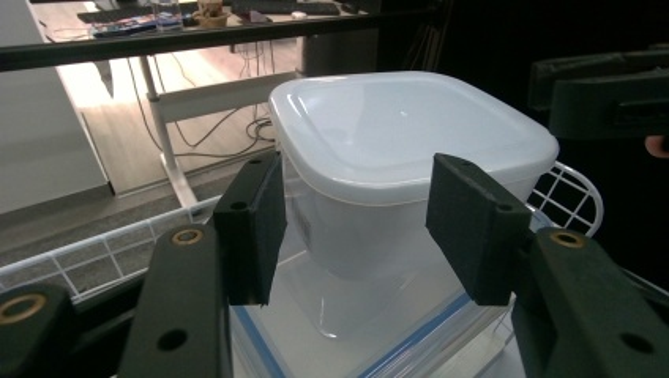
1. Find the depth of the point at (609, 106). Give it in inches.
6.1 inches.
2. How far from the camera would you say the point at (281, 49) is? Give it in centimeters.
239.7 centimeters.
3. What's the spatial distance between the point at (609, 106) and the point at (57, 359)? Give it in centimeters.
20.7 centimeters.
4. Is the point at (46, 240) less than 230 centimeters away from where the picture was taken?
Yes.
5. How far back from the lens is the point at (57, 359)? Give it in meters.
0.055 meters.
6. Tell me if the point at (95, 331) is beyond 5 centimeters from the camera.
Yes.
